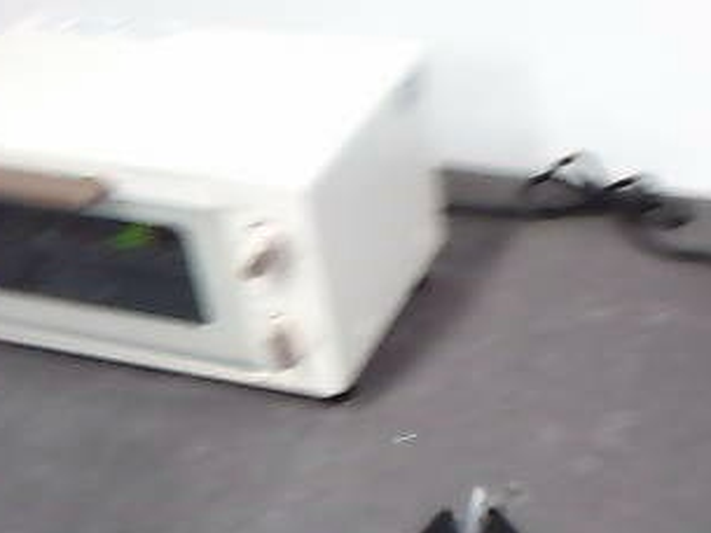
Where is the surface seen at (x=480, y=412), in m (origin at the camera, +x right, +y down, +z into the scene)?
(0.091, 0.107, 0.762)

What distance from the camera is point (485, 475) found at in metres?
0.71

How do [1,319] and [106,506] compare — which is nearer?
[106,506]

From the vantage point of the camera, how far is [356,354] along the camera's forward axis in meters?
0.78

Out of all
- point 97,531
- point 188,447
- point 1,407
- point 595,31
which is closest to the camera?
point 97,531

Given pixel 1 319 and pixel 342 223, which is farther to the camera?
pixel 1 319

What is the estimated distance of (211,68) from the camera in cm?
81.2

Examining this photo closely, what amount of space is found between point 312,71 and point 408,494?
0.32 meters

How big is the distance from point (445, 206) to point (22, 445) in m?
0.42

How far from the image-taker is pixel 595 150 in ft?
3.20

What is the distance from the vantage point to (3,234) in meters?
0.81

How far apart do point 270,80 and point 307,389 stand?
0.23 meters

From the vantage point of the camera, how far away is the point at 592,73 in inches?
36.56

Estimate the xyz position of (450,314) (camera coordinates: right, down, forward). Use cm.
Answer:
(7.8, 3.9, 86.4)

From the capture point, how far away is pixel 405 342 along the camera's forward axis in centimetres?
84.0

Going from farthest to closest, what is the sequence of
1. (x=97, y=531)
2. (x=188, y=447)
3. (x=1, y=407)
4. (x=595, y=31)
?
(x=595, y=31), (x=1, y=407), (x=188, y=447), (x=97, y=531)

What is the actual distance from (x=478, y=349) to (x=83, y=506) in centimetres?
31.0

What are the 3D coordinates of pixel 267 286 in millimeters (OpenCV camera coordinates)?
(-59, 14, 722)

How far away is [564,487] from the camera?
692 millimetres

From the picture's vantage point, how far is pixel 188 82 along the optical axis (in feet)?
2.62

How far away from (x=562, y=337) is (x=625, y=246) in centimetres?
13.5

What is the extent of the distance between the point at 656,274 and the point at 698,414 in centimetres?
17.1

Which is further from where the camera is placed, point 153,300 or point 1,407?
point 1,407
